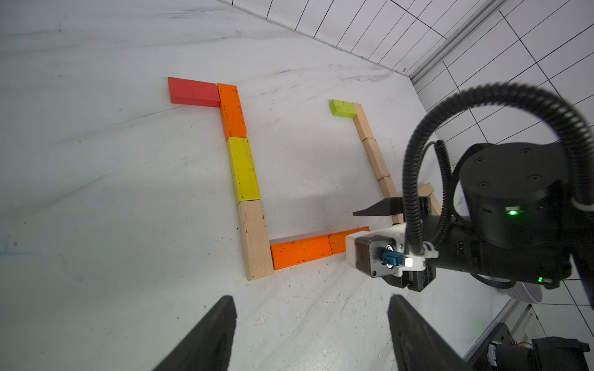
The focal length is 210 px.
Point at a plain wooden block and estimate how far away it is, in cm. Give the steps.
Location: (362, 124)
Endpoints: (354, 103), (367, 138)
Span in the image = sqrt((367 - 354)^2 + (138 - 103)^2) = 37 px
Physical span ≈ 8.7 cm
Depth = focal length * physical span / span in the image = 210 * 8.7 / 37 = 49.4 cm
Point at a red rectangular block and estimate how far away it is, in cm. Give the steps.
Location: (196, 93)
Endpoints: (192, 104), (194, 81)
Span in the image = sqrt((194 - 192)^2 + (104 - 81)^2) = 23 px
Physical span ≈ 3.2 cm
Depth = focal length * physical span / span in the image = 210 * 3.2 / 23 = 29.2 cm
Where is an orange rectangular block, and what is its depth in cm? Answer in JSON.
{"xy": [232, 113], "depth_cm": 30.0}
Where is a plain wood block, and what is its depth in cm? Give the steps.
Location: (252, 220)
Endpoints: (242, 241), (268, 238)
Span in the image = sqrt((268 - 242)^2 + (241 - 238)^2) = 26 px
Physical span ≈ 3.0 cm
Depth = focal length * physical span / span in the image = 210 * 3.0 / 26 = 24.2 cm
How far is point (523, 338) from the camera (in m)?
0.509
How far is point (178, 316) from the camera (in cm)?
20.3
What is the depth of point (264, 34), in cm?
42.8
